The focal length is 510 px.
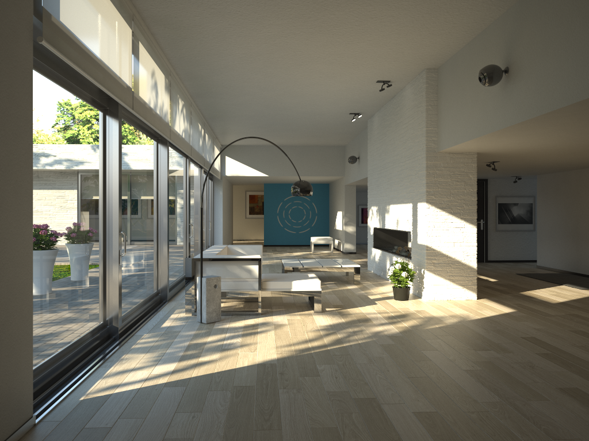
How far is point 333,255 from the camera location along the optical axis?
1384cm

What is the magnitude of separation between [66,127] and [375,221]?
6746 mm

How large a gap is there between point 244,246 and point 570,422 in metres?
5.53

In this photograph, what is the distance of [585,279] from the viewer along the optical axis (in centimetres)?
868

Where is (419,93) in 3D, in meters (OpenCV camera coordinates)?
(1.70, -1.64, 6.94)

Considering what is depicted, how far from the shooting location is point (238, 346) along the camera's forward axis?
4.37 m

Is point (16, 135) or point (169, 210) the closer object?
point (16, 135)

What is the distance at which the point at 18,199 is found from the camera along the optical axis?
257cm

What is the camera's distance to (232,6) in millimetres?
4683

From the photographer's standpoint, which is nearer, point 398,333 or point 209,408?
point 209,408

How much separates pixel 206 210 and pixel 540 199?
7.36m

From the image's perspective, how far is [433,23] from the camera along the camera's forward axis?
5.12 meters

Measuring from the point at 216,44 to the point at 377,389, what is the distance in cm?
415

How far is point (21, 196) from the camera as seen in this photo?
8.54ft

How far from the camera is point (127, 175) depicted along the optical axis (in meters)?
5.12

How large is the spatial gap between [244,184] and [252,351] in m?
14.1

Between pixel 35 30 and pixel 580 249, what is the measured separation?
9.37 metres

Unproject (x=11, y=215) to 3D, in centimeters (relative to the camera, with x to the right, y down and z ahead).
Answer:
(-139, 1, 250)

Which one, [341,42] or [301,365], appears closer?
[301,365]

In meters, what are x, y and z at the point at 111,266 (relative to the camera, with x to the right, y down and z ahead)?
(-1.67, 0.48, 4.66)

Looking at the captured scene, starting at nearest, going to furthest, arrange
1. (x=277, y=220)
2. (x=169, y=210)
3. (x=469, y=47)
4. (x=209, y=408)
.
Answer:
(x=209, y=408), (x=469, y=47), (x=169, y=210), (x=277, y=220)

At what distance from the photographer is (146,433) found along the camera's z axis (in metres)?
2.64

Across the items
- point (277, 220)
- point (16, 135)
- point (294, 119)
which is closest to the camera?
point (16, 135)
